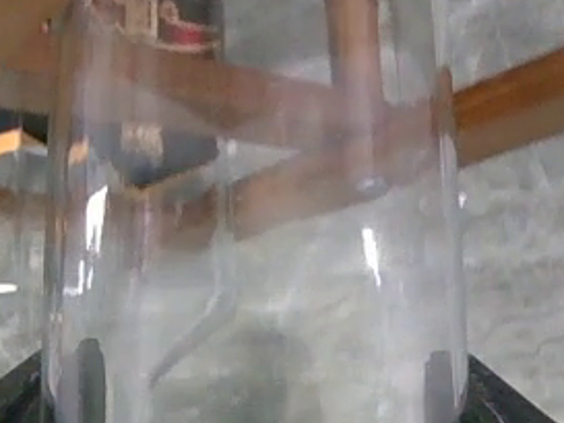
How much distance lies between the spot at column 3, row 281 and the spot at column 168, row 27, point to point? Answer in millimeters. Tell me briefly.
Around 99 millimetres.
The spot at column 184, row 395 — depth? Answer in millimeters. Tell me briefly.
106 millimetres or so.
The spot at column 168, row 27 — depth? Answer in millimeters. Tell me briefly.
Its depth is about 113 millimetres.
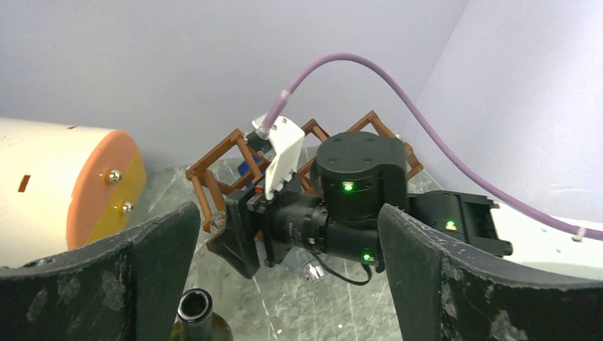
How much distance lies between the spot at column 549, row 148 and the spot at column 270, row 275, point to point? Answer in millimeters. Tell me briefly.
Around 672 millimetres.
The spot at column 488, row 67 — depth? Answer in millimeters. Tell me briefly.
767 millimetres or so.
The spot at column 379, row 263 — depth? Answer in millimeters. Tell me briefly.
Its depth is about 268 millimetres.
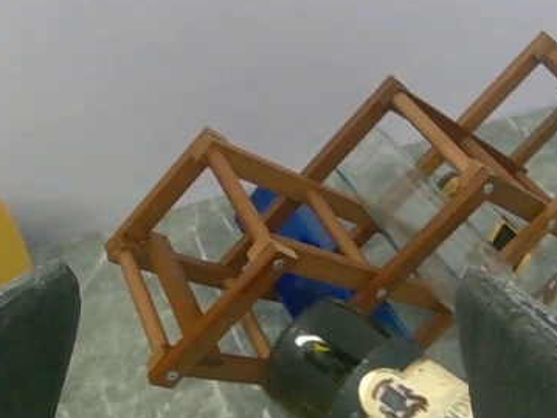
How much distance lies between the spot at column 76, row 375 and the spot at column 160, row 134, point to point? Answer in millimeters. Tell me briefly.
Around 253 millimetres.
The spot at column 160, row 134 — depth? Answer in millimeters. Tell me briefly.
704 millimetres or so.
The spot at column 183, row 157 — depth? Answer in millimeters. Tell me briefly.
Its depth is about 485 millimetres.
